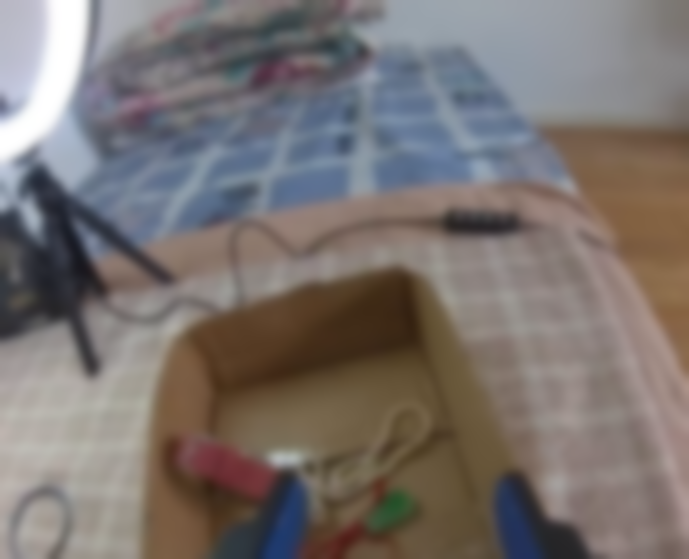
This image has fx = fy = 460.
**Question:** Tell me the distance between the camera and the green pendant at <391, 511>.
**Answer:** Roughly 0.219 m.

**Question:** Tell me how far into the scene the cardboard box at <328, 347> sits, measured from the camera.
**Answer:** Roughly 0.311 m.

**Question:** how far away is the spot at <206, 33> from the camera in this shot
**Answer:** Roughly 0.900 m.

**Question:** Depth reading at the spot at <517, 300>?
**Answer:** Roughly 0.329 m.

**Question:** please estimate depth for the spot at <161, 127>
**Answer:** Roughly 1.044 m.

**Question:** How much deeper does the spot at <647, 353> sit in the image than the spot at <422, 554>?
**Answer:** Roughly 0.080 m.

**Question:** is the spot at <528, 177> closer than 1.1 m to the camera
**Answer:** Yes.

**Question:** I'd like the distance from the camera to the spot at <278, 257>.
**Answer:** Roughly 0.448 m.

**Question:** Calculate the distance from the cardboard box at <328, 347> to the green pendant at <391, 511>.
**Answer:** Roughly 0.124 m.

